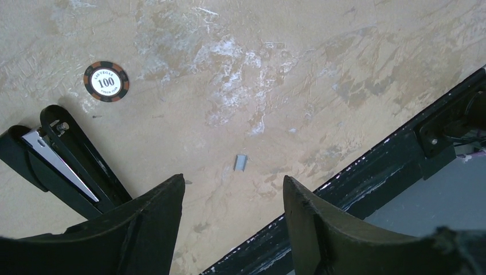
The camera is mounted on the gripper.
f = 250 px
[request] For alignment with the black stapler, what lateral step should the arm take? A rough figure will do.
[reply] left: 180 mm
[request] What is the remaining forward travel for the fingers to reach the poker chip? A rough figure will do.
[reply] 121 mm
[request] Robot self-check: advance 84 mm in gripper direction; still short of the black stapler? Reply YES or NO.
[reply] NO
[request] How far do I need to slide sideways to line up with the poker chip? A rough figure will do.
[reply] left: 130 mm
